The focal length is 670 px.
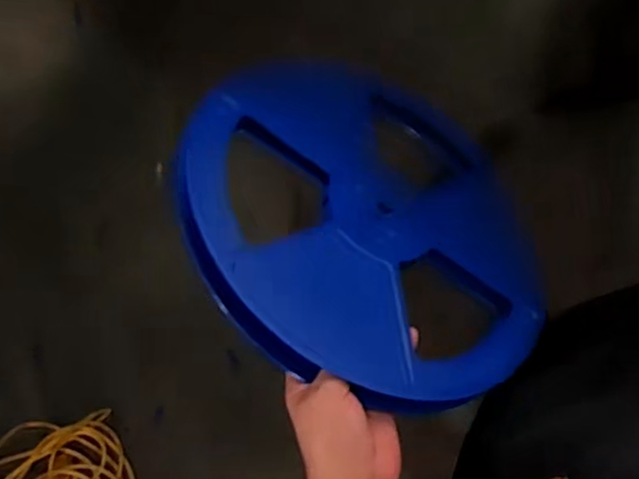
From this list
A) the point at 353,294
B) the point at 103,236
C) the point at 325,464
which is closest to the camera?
the point at 325,464

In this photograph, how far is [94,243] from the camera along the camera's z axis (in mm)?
1456

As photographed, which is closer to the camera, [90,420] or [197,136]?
[197,136]

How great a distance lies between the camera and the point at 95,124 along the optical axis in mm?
1530

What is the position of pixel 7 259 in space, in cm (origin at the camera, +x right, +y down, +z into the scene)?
(-67.6, 4.3, 149.8)

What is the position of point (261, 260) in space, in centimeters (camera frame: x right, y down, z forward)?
(-4.0, 1.5, 46.9)

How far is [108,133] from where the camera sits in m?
1.507

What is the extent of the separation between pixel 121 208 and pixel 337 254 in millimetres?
1047

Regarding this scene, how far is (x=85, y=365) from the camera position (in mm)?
1448

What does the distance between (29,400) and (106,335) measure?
0.282m

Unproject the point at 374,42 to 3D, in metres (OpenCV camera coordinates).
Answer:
(0.108, -0.385, 1.313)

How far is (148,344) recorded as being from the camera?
1.449 metres

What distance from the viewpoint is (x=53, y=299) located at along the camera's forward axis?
1466mm

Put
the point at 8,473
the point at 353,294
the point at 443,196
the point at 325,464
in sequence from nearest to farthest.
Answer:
the point at 325,464 < the point at 353,294 < the point at 443,196 < the point at 8,473

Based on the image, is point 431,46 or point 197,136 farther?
point 431,46

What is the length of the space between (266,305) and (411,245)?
147 mm

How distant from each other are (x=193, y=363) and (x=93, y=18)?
0.767 metres

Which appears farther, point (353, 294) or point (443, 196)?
point (443, 196)

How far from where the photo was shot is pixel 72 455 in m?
1.371

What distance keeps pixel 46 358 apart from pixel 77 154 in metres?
0.450

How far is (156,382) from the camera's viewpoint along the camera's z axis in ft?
4.767

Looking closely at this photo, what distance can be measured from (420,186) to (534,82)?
2.448 feet

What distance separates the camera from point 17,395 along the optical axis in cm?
155.7
